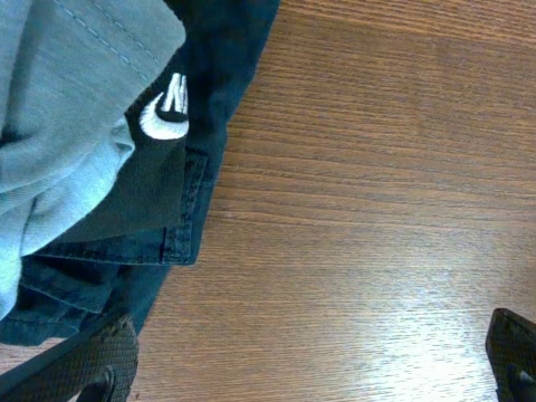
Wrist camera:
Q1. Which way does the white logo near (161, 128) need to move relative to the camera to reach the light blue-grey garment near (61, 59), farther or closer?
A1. closer

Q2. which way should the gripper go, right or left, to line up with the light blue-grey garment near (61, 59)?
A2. left

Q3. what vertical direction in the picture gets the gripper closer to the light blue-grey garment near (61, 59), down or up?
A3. up

